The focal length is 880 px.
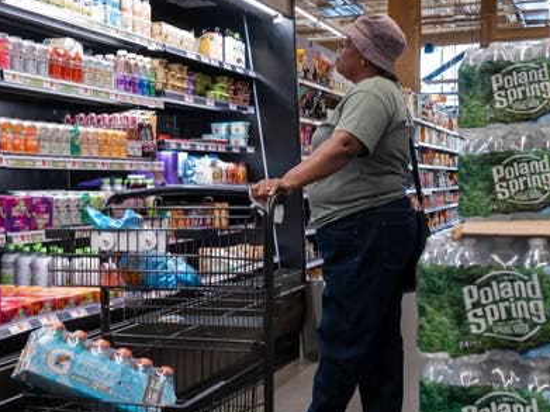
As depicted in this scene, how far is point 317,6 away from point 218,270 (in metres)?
16.8

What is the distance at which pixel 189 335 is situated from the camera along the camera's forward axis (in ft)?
10.7

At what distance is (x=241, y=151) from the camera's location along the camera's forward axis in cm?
581

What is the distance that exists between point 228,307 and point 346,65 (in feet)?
3.84

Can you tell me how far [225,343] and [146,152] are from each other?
196cm

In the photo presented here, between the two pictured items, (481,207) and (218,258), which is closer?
(481,207)

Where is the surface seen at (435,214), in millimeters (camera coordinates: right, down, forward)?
(2202, 118, 12147)

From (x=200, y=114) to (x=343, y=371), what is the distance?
2815 millimetres

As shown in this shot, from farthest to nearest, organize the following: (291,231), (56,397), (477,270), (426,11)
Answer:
(426,11)
(291,231)
(56,397)
(477,270)

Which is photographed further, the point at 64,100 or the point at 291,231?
the point at 291,231

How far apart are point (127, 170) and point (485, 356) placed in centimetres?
296

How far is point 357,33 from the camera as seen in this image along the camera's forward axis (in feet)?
11.6

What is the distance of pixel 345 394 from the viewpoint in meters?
3.55

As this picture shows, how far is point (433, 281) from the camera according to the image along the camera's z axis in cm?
218

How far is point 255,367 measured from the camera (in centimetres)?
297

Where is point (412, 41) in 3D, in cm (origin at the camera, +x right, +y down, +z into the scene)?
(188, -225, 1209)

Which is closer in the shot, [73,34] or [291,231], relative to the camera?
[73,34]

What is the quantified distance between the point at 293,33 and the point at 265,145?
29.7 inches

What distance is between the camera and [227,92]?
5.56 metres

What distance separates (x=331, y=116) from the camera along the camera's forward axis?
12.1ft

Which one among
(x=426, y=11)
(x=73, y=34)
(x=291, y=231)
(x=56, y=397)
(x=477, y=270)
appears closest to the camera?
(x=477, y=270)

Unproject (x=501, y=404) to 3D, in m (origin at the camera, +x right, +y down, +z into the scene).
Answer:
(0.53, 0.47, 2.09)

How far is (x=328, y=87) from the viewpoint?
6.77 meters
